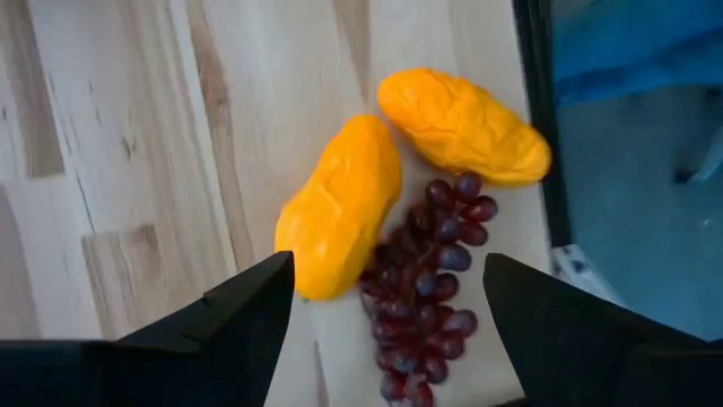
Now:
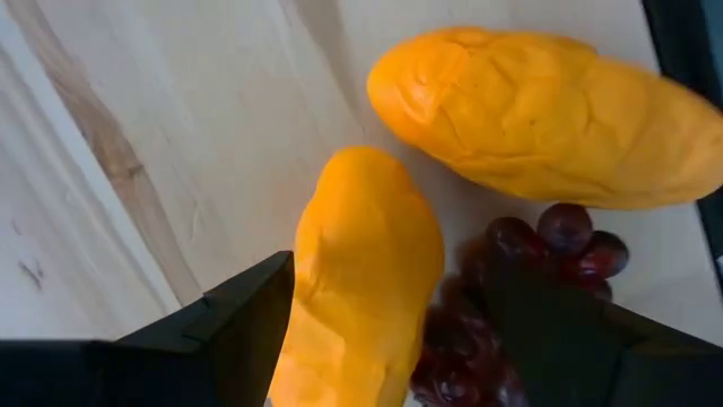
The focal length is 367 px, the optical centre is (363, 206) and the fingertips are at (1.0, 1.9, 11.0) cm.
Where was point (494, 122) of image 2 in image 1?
[441, 113]
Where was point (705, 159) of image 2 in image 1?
[534, 158]
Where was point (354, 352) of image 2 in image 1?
[345, 215]
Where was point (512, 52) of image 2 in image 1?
[455, 85]
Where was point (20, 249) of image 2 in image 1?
[127, 128]
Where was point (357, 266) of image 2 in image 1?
[358, 170]
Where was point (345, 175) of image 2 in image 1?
[359, 126]
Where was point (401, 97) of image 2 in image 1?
[398, 93]
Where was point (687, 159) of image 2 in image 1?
[527, 155]
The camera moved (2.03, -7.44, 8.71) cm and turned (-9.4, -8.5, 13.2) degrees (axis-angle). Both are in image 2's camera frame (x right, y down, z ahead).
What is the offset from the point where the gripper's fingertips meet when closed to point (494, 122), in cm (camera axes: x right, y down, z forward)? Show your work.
Same point in image 1: (441, 113)
Lens distortion: small
With the camera's turn undone = (441, 113) rotated by (9.4, 8.5, -13.2) degrees = (473, 16)
Parallax in y = 16 − 122 = -106 px
Pixels from centre = 16 − 206 = -190 px
Depth = (focal length × move down − pixels from centre × move ahead) / parallax = (367 × (-7.44) − (-190) × 8.71) / (-106) = (-2730.48 − (-1654.9)) / (-106) = -1075.58 / (-106) = 10.1 cm
Right of the camera = (x − centre x) × depth / focal length = (494 − 363) × 10.1 / 367 = 3.6 cm
Down from the camera = (y − centre y) × depth / focal length = (122 − 206) × 10.1 / 367 = -2.3 cm
Offset = (right, down, depth) − fingertips = (3.6, -2.3, 10.1) − (1.0, 1.9, 11.0) = (2.6, -4.2, -0.9) cm
If I closed now, would that point be between the fingertips? no
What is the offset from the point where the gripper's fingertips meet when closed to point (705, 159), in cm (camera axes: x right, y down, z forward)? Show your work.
Same point in image 1: (534, 158)
Lens distortion: small
With the camera's turn undone = (534, 158) rotated by (9.4, 8.5, -13.2) degrees = (590, 38)
Parallax in y = 38 − 159 = -121 px
Pixels from centre = 38 − 206 = -168 px
Depth = (focal length × move down − pixels from centre × move ahead) / parallax = (367 × (-7.44) − (-168) × 8.71) / (-121) = (-2730.48 − (-1463.28)) / (-121) = -1267.2 / (-121) = 10.5 cm
Right of the camera = (x − centre x) × depth / focal length = (705 − 363) × 10.5 / 367 = 9.8 cm
Down from the camera = (y − centre y) × depth / focal length = (159 − 206) × 10.5 / 367 = -1.3 cm
Offset = (right, down, depth) − fingertips = (9.8, -1.3, 10.5) − (1.0, 1.9, 11.0) = (8.8, -3.2, -0.5) cm
If I closed now, would that point be between the fingertips? no
